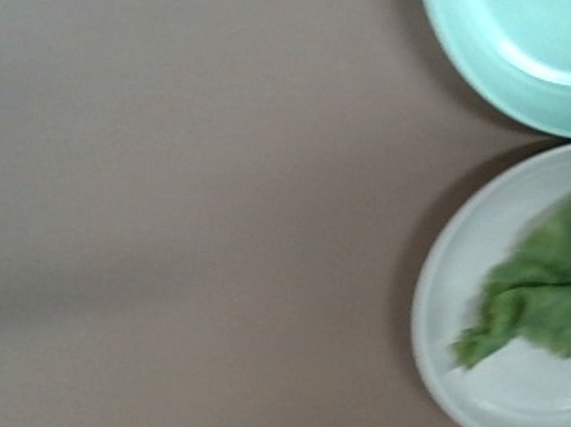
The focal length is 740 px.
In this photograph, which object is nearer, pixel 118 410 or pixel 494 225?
pixel 494 225

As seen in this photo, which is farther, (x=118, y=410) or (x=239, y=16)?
(x=118, y=410)

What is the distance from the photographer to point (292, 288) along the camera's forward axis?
409 millimetres

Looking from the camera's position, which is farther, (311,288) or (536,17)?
(311,288)

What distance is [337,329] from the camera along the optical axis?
0.419 meters

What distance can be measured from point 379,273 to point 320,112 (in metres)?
0.096

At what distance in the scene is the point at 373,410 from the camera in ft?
1.442

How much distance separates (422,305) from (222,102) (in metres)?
0.148

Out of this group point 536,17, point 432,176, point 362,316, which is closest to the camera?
point 536,17

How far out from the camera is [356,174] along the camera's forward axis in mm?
388

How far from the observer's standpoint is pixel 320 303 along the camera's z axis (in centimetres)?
41.3

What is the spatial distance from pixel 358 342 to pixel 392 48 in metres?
0.168

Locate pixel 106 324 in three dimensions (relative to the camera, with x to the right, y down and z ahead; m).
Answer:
(-0.097, 0.061, 0.414)

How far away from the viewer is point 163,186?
0.388 m

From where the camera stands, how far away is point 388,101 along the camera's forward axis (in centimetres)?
37.5

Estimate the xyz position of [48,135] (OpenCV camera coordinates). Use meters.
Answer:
(-0.114, -0.037, 0.377)

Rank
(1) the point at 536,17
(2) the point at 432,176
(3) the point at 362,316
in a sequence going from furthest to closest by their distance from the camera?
1. (3) the point at 362,316
2. (2) the point at 432,176
3. (1) the point at 536,17

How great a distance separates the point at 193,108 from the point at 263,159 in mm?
43

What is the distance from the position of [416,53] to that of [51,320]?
24.0cm

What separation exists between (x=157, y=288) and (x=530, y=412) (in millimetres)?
234

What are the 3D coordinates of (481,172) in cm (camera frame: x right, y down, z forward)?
(10.6, -2.2, 38.9)

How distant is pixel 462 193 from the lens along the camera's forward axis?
0.393 metres

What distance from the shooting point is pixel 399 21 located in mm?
362
